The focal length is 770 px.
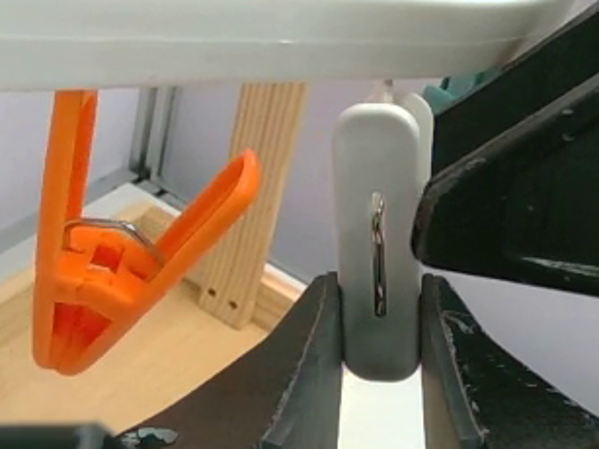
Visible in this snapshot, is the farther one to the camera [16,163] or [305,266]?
[305,266]

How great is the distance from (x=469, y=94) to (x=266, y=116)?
43.6 centimetres

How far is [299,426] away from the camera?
7.9cm

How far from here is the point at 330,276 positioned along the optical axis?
14.4cm

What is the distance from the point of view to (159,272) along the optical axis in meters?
0.127

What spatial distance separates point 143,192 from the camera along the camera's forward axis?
833 mm

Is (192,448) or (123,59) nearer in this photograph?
(192,448)

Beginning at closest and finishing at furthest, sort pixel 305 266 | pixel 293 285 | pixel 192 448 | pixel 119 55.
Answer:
pixel 192 448 → pixel 119 55 → pixel 293 285 → pixel 305 266

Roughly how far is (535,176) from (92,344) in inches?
2.97

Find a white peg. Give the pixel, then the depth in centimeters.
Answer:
(381, 243), 13.2 centimeters

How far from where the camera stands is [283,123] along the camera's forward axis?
576 millimetres

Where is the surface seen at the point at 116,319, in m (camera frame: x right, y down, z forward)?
(-0.029, 0.015, 0.126)

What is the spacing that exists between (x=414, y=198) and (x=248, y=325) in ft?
1.874

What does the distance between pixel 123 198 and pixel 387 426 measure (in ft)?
1.201

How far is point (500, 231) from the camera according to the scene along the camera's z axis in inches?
4.21

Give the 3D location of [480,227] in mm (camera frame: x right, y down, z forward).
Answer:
(26, 0, 109)

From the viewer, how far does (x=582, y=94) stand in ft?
0.331

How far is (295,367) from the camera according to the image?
98 mm

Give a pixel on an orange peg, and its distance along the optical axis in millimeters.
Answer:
(92, 270), 124 millimeters
